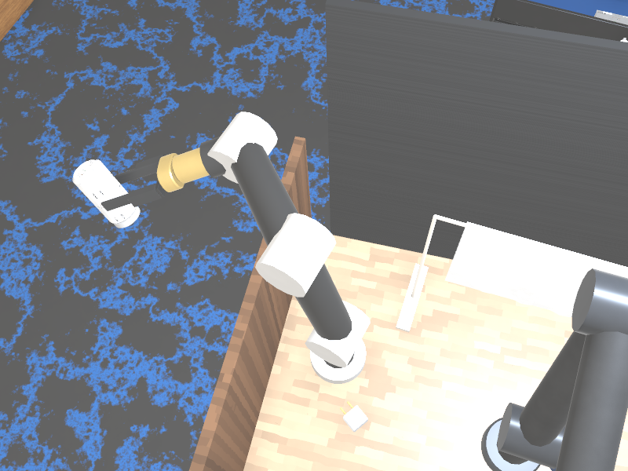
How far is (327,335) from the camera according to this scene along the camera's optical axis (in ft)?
3.795

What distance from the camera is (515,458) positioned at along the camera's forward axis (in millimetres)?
1184

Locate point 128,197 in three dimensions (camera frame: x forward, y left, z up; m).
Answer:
(1.189, 0.345, 0.071)

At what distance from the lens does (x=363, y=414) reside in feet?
4.226

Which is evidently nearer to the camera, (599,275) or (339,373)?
(599,275)

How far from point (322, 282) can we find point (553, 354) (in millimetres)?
621

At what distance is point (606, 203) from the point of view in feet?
5.164

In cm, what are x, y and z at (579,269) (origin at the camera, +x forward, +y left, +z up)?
(106.6, -44.3, -5.7)

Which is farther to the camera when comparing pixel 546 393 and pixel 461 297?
pixel 461 297

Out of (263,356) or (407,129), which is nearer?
(263,356)

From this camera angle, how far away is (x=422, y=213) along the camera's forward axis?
72.04 inches

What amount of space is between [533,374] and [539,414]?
323 millimetres

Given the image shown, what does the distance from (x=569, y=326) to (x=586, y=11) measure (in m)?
1.358

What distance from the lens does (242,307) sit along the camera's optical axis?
105.0 centimetres

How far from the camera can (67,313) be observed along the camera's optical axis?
2.150 meters

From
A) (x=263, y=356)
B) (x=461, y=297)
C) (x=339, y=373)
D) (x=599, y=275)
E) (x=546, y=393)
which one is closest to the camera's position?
(x=599, y=275)

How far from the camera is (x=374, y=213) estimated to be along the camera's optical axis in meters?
1.902

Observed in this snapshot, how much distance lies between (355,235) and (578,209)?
693 mm

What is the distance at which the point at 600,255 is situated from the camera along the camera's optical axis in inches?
70.72

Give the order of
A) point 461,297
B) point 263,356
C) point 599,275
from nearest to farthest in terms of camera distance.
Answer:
point 599,275 < point 263,356 < point 461,297

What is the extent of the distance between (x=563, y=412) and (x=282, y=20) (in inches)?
85.18

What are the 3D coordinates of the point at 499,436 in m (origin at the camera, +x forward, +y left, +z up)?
(1.160, -0.337, -0.364)

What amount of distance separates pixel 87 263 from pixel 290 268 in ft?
4.905
